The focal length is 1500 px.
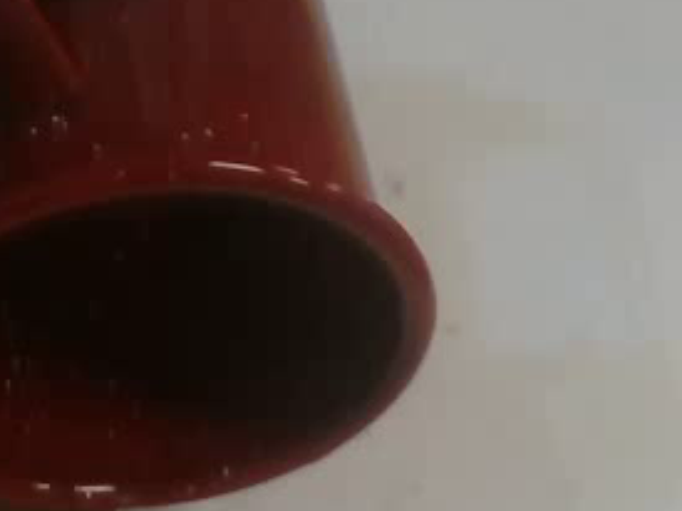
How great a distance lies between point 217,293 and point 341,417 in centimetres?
4.8

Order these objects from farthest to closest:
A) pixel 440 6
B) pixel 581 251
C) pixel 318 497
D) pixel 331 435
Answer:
pixel 440 6 → pixel 581 251 → pixel 318 497 → pixel 331 435

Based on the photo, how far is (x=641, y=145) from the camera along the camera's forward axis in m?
0.43

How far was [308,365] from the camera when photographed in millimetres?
288

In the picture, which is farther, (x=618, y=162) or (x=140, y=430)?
(x=618, y=162)

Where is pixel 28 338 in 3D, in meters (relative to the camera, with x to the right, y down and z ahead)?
(-0.062, 0.017, 0.298)

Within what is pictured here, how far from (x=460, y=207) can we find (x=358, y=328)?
13.4 centimetres

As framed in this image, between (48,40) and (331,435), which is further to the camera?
(331,435)

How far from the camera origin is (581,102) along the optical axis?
1.430ft

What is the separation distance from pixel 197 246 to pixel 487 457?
0.307ft

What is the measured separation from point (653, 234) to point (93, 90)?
22.2cm

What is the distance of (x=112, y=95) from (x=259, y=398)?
8.2 cm

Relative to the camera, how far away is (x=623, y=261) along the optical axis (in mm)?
407

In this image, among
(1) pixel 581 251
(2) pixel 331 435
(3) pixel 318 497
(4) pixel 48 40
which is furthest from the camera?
(1) pixel 581 251

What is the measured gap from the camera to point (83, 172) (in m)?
0.22

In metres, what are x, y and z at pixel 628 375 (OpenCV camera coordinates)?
(0.074, 0.031, 0.386)

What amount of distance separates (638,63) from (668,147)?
3.1 centimetres

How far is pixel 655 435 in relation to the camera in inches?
14.90

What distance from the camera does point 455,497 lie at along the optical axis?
35.3 cm

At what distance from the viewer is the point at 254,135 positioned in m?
0.23

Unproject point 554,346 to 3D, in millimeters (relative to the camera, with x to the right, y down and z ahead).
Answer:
(55, 23, 386)

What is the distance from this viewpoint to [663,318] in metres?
0.40

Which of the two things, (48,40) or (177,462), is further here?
(177,462)
